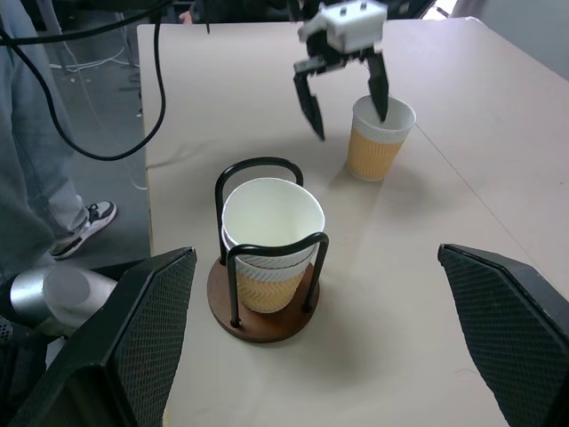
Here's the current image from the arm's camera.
Query: I'd like to know the distance between the spot at (369, 406) and the spot at (532, 236). [inches] Tell me briefly.
Result: Around 11.7 in.
Query: What's the distance to the person at (39, 169) from the camera position, in inches? Tell me briefly.
Result: Somewhere near 31.1 in.
